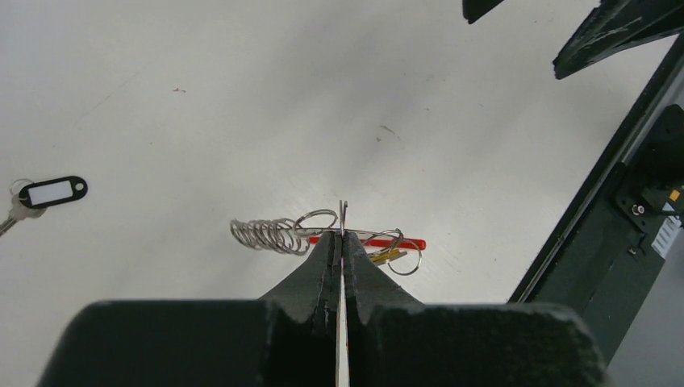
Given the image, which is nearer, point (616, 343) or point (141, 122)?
point (141, 122)

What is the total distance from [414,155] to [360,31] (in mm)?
153

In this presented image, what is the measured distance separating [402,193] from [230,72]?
0.716ft

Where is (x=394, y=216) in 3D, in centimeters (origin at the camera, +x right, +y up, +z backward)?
(5.1, -2.2, -37.6)

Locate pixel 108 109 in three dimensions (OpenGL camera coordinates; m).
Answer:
(-0.219, 0.080, -0.319)

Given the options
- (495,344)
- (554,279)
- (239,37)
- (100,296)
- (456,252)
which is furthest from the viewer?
(554,279)

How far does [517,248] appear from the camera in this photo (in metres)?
0.411

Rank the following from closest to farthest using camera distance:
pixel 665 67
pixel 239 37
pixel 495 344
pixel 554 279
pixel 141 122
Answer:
pixel 495 344 < pixel 141 122 < pixel 239 37 < pixel 554 279 < pixel 665 67

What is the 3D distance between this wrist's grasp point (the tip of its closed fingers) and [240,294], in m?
0.216

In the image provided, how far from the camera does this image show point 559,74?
155mm

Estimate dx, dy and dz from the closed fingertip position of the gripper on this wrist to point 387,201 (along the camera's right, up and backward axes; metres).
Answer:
(0.045, 0.012, -0.228)

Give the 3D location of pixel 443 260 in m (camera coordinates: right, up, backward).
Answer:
(0.105, -0.071, -0.384)

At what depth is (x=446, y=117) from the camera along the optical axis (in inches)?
16.11

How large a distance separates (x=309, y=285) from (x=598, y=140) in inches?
20.46

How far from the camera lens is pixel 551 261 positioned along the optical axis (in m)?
0.425

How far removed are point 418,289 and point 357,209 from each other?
0.107 m

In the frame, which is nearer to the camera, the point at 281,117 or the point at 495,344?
the point at 495,344

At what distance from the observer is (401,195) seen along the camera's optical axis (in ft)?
1.253

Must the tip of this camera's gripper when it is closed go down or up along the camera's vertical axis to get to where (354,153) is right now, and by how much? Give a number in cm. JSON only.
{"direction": "up", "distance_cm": 6.4}

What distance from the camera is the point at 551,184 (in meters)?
0.435

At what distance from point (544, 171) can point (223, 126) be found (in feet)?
1.248

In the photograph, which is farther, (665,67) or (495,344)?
(665,67)

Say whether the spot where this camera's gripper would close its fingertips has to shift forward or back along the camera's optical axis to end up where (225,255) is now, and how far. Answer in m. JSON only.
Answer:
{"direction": "forward", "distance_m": 0.179}

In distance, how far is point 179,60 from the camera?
34.2 centimetres

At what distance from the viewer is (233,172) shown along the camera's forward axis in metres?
0.340

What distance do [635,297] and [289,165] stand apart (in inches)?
18.46

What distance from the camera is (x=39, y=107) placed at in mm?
305
